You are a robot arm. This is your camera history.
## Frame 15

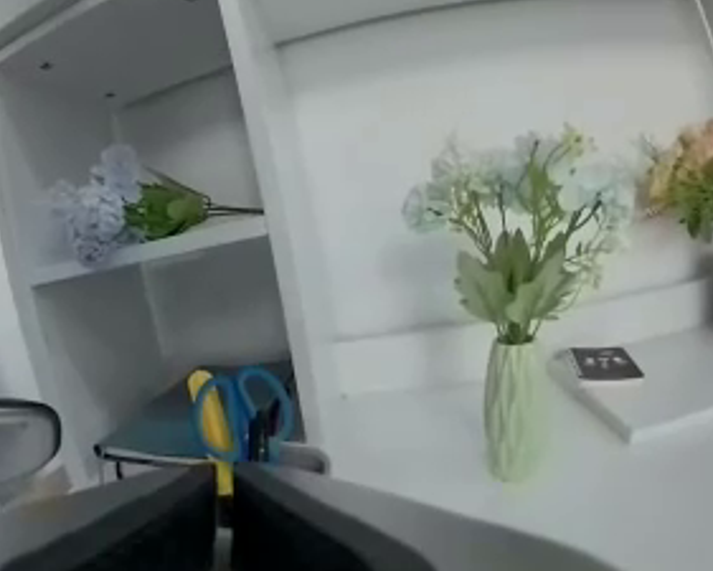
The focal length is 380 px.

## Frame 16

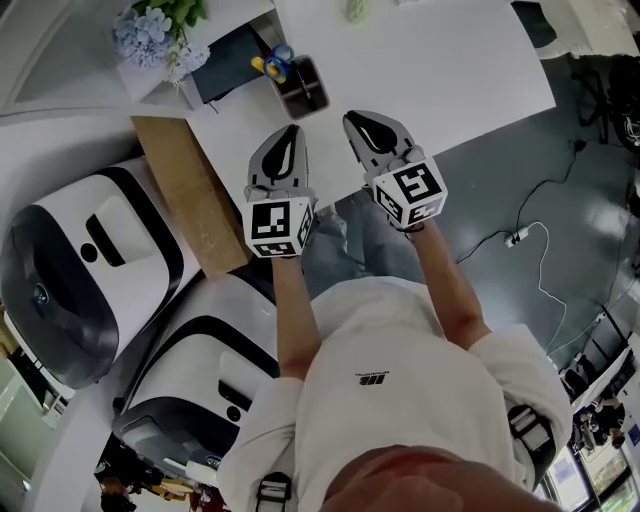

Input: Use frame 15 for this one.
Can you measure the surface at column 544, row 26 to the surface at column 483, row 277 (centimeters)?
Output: 43.1 centimetres
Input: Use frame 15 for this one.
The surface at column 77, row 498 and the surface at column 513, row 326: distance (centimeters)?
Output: 31.3 centimetres
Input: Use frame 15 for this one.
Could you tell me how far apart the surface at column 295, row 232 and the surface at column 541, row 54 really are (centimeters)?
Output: 45.3 centimetres
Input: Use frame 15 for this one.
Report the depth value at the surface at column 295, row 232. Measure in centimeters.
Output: 31.4 centimetres
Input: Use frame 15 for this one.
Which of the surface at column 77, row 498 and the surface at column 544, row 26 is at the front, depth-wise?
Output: The surface at column 77, row 498
